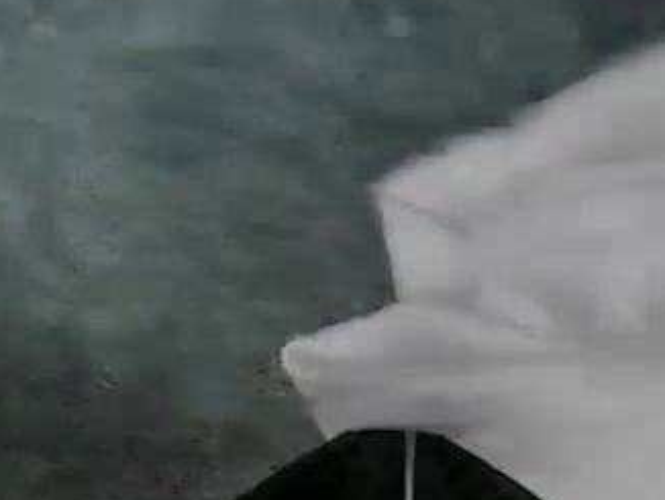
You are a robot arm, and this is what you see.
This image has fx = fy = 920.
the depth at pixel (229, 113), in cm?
Around 13.2 centimeters.
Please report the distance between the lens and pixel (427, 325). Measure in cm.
The camera is 13.5 centimeters from pixel (427, 325).
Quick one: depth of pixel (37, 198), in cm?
Depth: 14.1 centimeters.
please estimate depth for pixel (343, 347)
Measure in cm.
The camera is 14.3 centimeters from pixel (343, 347).
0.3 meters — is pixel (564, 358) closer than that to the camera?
Yes.
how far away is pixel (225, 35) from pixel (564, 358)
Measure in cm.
Looks like 6.6 centimeters.
